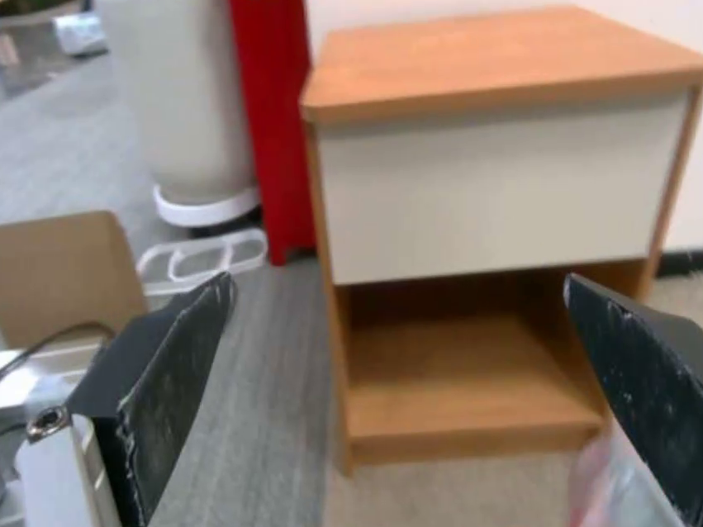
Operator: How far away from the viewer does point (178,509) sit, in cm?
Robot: 61.2 cm
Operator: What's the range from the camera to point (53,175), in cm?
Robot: 164.0 cm
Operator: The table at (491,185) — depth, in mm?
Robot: 418 mm
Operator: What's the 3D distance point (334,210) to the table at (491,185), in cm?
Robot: 16.5 cm
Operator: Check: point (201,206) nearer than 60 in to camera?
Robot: Yep
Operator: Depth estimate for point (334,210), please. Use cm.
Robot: 43.1 cm
